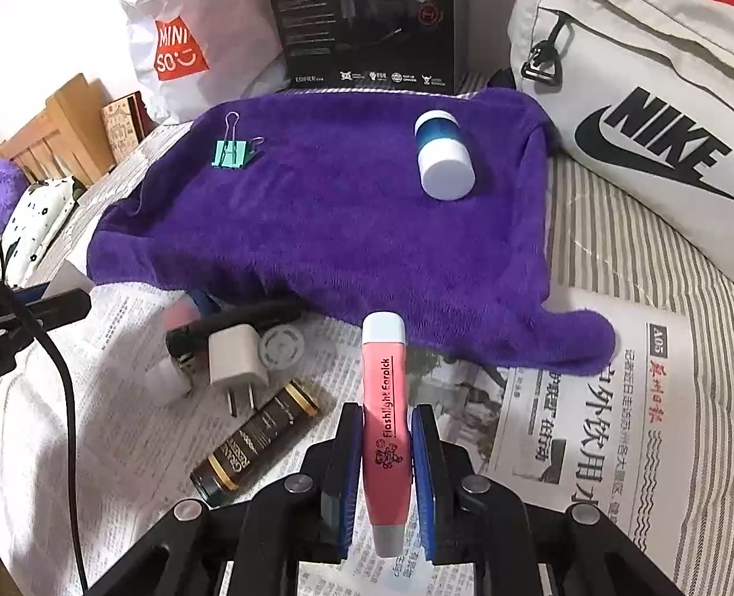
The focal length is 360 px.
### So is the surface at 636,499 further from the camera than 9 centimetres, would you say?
yes

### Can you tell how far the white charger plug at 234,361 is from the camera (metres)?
Relative to the camera, the white charger plug at 234,361 sits at a depth of 0.170 metres.

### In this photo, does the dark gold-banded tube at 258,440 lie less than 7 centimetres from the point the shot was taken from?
no

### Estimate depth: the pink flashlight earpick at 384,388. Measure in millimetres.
The depth of the pink flashlight earpick at 384,388 is 120 millimetres.

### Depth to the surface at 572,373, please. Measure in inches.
The surface at 572,373 is at a depth of 6.3 inches.

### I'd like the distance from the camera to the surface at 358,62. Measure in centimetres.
In this image, the depth of the surface at 358,62 is roughly 35.4 centimetres.

